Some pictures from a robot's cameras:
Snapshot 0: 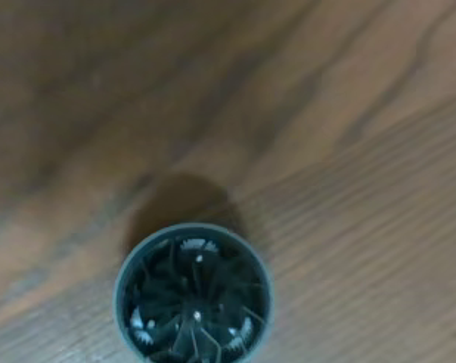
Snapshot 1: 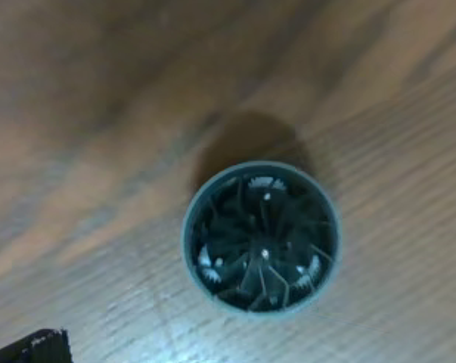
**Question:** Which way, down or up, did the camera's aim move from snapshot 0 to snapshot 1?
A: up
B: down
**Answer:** B

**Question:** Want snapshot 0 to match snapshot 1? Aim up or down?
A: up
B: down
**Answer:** B

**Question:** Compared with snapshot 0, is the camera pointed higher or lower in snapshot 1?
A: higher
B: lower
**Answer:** B

